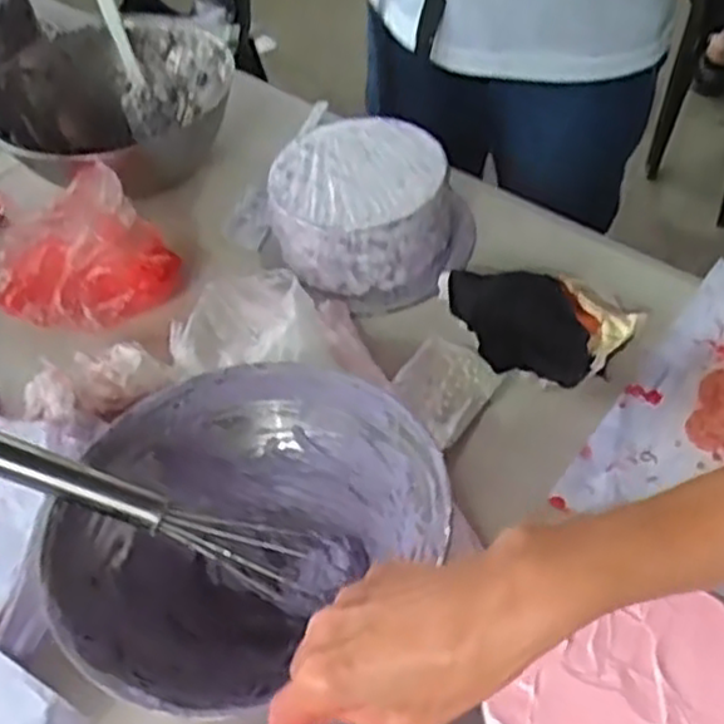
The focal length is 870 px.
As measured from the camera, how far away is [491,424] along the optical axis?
25.79 inches

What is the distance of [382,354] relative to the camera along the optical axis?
720 millimetres

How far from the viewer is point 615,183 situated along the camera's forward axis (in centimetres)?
101.3

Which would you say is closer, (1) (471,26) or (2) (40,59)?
(1) (471,26)

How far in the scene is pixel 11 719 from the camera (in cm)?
50.6

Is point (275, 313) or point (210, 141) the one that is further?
point (210, 141)

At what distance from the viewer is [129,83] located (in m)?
0.930

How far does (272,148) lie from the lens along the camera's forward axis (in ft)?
3.016

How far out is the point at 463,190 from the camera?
81.7 centimetres

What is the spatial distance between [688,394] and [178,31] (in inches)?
25.04

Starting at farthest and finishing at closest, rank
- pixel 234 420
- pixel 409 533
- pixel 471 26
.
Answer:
pixel 471 26 → pixel 234 420 → pixel 409 533

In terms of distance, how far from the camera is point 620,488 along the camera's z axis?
607 millimetres

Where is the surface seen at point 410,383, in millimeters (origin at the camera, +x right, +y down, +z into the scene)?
(38, 17, 673)

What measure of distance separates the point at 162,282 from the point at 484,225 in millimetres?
300

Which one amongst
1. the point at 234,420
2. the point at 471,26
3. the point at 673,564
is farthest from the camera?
the point at 471,26

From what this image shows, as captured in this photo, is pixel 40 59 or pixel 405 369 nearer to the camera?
pixel 405 369

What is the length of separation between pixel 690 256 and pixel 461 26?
3.793ft

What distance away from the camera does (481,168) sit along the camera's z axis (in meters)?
1.061

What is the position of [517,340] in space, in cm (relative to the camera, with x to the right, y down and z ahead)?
(12.0, -1.6, 66.7)

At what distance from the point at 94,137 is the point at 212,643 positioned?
0.566 metres

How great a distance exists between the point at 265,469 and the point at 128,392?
0.143 m

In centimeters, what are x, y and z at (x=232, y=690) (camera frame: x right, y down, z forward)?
(-7.7, 19.5, 50.8)

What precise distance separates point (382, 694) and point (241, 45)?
1645 mm
